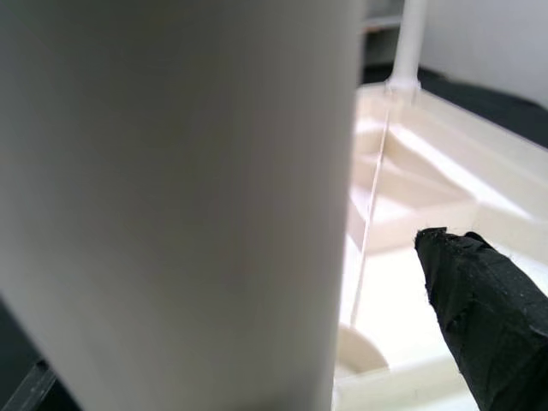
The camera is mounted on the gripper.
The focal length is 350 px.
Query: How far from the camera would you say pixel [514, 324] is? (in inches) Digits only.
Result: 2.5
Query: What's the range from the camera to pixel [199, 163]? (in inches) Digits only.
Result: 1.9
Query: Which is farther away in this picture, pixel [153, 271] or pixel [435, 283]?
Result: pixel [435, 283]
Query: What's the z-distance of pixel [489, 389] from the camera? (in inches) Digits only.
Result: 2.6
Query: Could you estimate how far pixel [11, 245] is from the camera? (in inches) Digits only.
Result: 2.7
